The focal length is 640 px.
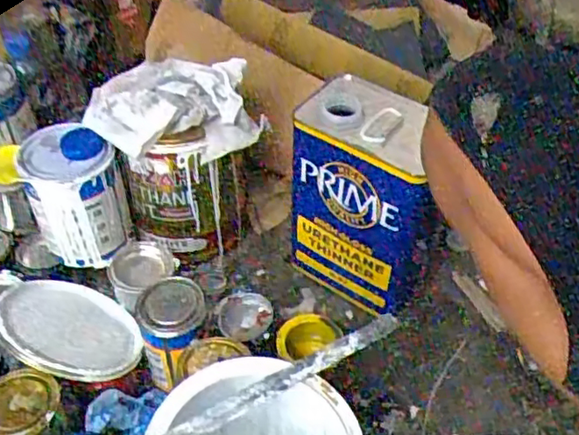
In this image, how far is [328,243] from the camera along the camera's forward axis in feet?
2.490

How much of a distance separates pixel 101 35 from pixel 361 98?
1.379 ft

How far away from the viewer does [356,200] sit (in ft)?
2.229

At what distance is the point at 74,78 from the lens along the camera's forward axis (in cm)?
91.7

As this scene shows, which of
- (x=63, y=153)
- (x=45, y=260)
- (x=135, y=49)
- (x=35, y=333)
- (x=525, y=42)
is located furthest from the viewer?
(x=525, y=42)

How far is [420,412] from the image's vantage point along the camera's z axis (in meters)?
0.713

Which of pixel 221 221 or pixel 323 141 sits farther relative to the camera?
pixel 221 221

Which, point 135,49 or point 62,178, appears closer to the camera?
point 62,178

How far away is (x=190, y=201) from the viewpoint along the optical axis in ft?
2.478

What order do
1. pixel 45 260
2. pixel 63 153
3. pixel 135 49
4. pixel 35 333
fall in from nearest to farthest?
pixel 35 333, pixel 63 153, pixel 45 260, pixel 135 49

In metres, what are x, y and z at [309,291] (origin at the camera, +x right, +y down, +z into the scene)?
(0.026, 0.095, 0.822)

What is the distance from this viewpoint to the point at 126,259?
2.426 ft

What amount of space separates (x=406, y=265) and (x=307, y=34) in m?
0.304

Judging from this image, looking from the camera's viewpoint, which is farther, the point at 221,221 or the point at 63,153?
the point at 221,221

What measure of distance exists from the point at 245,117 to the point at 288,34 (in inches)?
5.27

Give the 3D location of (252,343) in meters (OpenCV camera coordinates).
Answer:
(-0.039, 0.135, 0.684)

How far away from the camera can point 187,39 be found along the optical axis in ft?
2.944

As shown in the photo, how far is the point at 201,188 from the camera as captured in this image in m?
0.740

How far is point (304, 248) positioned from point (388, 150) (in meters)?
0.213

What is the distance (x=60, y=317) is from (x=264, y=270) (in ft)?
0.880

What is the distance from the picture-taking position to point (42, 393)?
0.575m

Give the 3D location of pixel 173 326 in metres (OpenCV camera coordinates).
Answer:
(-0.115, 0.108, 0.631)

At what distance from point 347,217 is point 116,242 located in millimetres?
268
